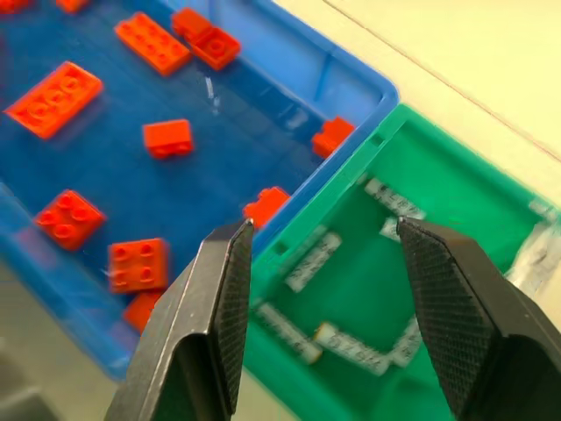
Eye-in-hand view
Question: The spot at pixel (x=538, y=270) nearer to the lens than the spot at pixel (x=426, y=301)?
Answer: no

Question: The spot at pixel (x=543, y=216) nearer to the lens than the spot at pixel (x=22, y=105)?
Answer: yes

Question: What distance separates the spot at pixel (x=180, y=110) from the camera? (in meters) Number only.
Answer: 0.275

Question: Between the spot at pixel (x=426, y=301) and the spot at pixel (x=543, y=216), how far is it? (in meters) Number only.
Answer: 0.157

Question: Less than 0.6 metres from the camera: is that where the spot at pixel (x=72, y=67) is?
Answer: yes

